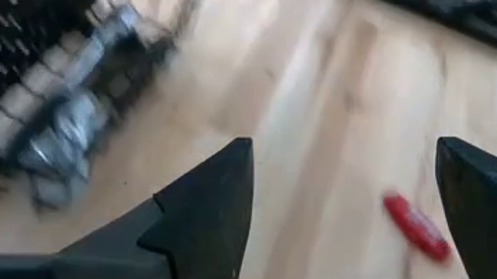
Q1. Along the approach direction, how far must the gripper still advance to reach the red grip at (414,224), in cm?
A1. Approx. 24.2 cm

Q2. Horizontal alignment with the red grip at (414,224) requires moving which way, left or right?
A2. Right

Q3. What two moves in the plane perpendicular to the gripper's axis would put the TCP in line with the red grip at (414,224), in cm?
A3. Right by 8.2 cm, then down by 20.3 cm

